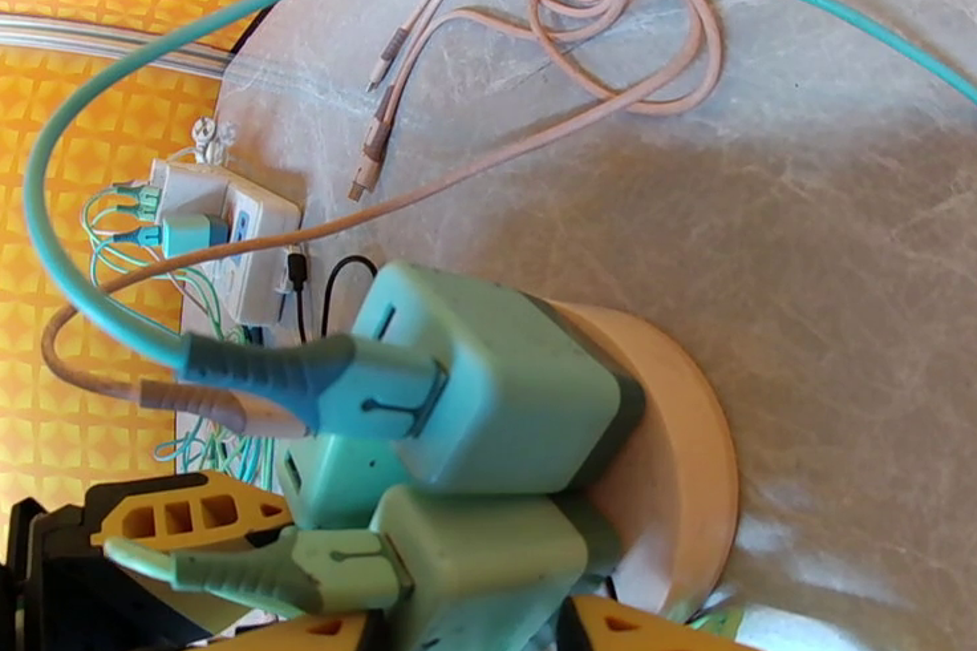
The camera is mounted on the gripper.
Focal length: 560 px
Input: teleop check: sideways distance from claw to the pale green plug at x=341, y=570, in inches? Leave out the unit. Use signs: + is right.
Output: -0.9
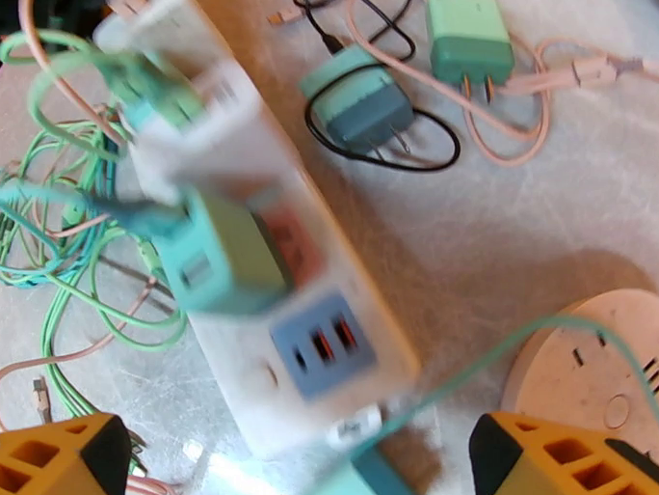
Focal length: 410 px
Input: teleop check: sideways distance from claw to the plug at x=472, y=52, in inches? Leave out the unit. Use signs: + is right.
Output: +3.2
